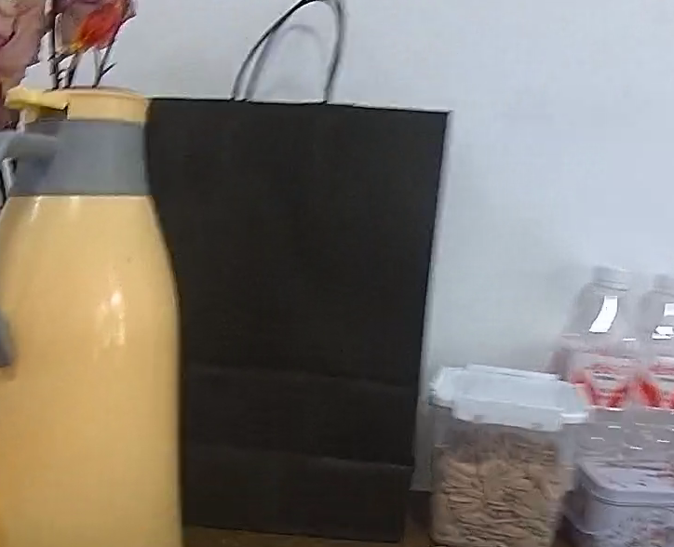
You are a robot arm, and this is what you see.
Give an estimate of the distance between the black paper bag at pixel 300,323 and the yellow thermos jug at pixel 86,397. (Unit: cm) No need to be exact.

The distance is about 18 centimeters.

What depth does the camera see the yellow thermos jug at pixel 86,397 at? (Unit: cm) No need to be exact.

Looks like 38 centimeters.

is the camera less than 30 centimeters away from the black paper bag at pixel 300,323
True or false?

false

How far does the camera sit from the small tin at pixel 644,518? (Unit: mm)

Maybe 484 millimeters.

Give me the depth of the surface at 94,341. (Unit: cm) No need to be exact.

Approximately 38 centimeters.

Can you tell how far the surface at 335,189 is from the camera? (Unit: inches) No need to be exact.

20 inches.

